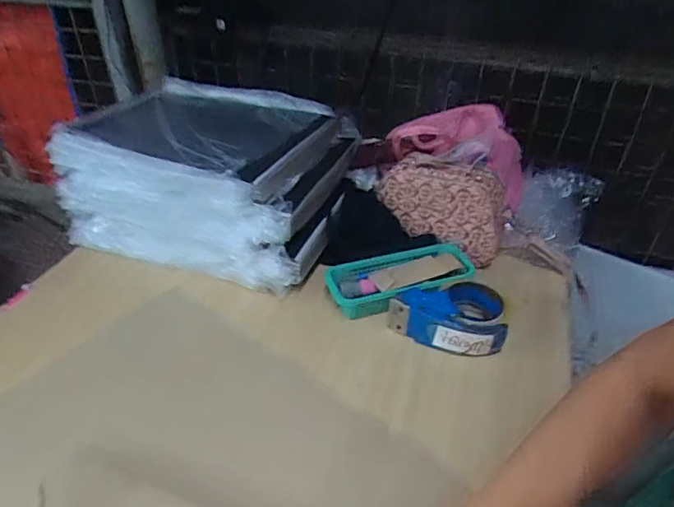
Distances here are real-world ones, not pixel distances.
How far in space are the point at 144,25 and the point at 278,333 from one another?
730mm

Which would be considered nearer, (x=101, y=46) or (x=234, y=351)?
(x=234, y=351)

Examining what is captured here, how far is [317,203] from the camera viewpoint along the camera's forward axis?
2.930 ft

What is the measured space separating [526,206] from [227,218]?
623 millimetres

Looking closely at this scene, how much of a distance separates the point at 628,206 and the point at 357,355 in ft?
2.233

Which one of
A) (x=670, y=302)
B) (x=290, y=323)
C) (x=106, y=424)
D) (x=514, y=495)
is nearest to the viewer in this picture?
(x=514, y=495)

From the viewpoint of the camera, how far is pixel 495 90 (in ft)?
3.446

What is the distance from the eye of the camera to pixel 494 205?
81.1 cm

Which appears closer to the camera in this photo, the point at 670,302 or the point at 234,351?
the point at 234,351

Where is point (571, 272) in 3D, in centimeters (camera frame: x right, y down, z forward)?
(42.7, 3.5, 90.3)

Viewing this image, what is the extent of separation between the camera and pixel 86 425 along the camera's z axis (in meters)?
0.631

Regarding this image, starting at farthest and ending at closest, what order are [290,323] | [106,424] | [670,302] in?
[670,302], [290,323], [106,424]

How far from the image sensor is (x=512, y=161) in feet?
3.067

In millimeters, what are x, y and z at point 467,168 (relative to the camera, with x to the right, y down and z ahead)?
(216, -141, 825)

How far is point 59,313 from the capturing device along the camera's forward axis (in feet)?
2.500

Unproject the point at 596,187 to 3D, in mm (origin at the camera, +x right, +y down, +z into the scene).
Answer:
(513, -131, 983)

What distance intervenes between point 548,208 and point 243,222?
631 millimetres

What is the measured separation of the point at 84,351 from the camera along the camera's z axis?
697 mm

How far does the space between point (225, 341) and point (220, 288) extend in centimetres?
11.3

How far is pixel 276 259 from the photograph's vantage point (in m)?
0.760

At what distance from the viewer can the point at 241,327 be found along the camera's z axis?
0.720 meters

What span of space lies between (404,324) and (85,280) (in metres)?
0.521

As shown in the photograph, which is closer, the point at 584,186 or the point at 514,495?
the point at 514,495
